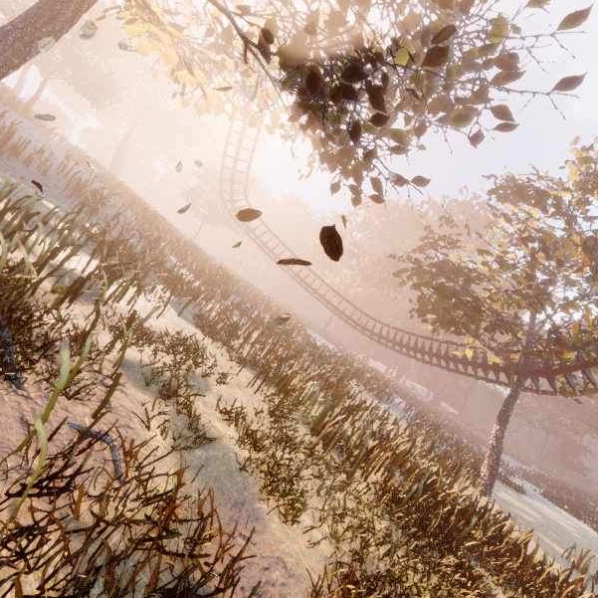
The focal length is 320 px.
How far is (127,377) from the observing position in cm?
522

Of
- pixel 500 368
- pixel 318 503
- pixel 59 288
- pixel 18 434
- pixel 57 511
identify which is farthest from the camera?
pixel 500 368

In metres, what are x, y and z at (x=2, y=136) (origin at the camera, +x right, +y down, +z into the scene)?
(-12.43, -6.78, 13.25)

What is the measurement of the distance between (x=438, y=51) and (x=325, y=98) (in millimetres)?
2354

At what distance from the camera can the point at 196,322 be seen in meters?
10.3

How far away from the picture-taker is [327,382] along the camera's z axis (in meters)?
12.9

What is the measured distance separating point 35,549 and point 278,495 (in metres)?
3.62

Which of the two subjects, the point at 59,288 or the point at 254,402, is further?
the point at 254,402

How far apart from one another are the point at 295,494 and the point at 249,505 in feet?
3.84

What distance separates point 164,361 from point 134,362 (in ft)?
3.05

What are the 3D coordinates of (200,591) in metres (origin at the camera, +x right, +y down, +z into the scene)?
(-0.90, 2.66, 2.86)

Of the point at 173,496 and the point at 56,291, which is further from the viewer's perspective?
the point at 56,291

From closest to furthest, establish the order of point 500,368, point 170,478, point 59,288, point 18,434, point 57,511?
1. point 57,511
2. point 18,434
3. point 170,478
4. point 59,288
5. point 500,368

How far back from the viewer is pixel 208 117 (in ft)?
210

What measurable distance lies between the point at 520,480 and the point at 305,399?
121 feet

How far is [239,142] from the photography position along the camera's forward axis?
2436 cm

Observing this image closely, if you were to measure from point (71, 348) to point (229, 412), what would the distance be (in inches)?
116

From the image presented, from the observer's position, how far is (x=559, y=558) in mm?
14727

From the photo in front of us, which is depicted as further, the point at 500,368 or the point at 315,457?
the point at 500,368

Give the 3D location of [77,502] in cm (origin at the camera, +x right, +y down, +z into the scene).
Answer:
(-186, 171, 263)

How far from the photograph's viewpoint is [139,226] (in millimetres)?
18647

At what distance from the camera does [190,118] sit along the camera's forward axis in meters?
39.1

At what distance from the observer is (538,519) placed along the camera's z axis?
20138mm
